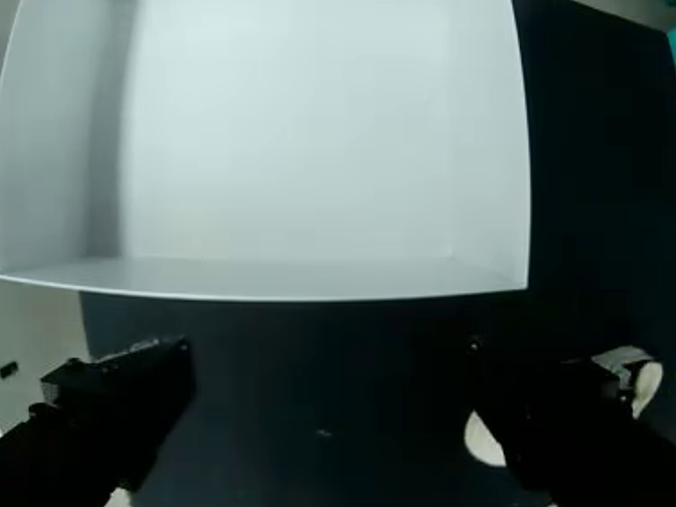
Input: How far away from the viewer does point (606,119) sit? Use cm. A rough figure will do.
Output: 34cm
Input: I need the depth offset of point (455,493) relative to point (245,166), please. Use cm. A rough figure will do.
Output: 5cm
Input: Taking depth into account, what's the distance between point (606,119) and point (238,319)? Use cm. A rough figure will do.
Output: 46cm
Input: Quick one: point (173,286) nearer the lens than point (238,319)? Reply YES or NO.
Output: YES
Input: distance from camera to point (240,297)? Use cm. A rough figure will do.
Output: 21cm
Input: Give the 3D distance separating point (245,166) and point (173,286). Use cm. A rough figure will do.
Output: 15cm
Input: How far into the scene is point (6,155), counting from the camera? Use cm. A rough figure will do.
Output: 20cm
